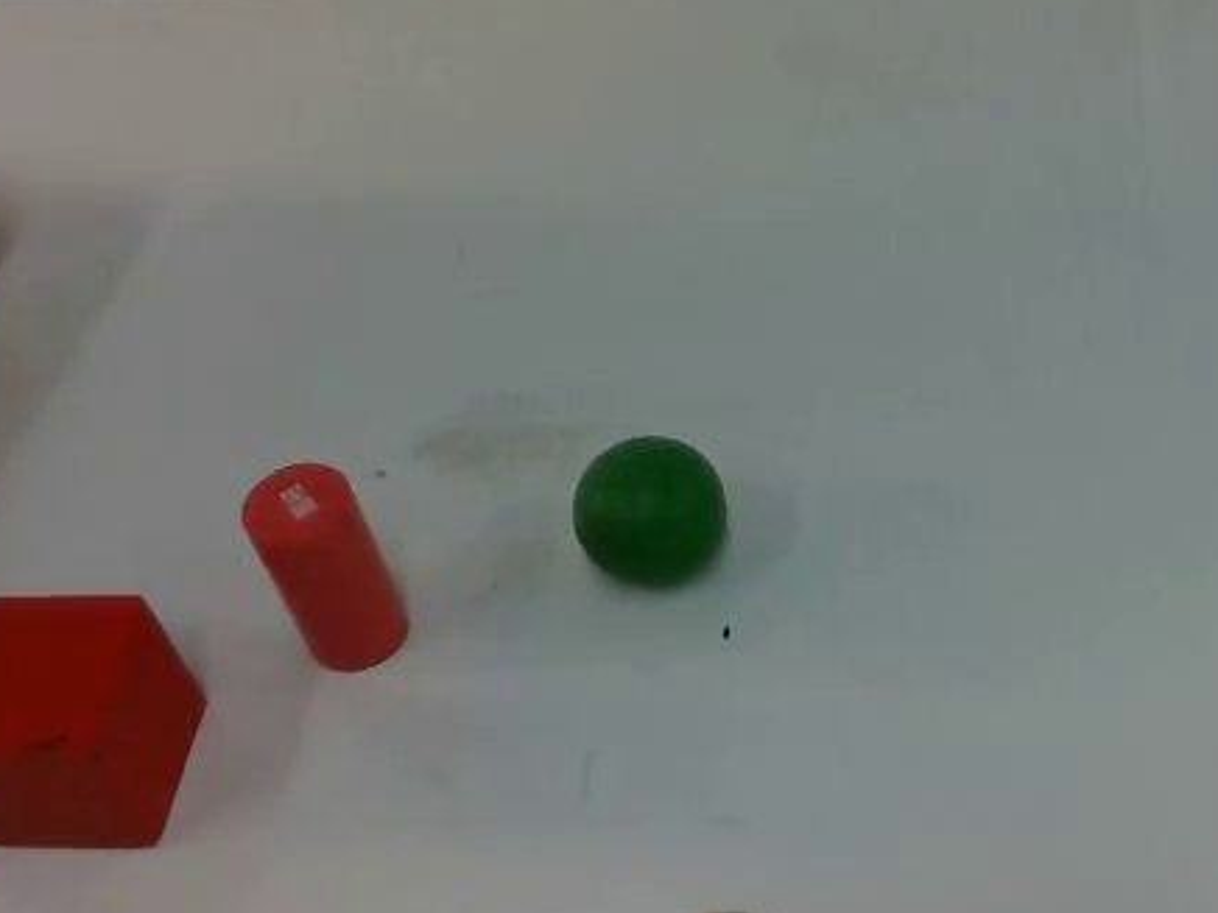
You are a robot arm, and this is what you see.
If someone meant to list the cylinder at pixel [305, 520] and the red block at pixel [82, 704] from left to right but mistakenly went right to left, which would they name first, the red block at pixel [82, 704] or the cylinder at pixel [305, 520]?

The cylinder.

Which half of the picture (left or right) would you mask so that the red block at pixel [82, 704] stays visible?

Right.

